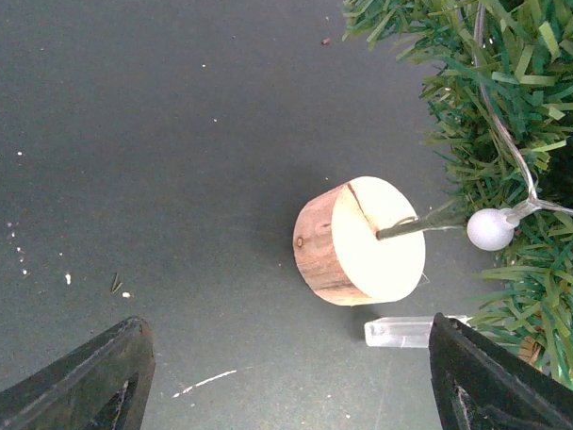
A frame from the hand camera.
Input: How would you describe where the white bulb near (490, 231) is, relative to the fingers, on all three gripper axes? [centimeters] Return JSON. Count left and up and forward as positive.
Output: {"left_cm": -6.9, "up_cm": 0.8, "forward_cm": 4.3}
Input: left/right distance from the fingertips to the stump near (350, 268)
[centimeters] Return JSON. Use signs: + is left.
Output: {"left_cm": -3.7}
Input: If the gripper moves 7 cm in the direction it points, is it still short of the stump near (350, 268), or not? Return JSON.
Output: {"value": true}
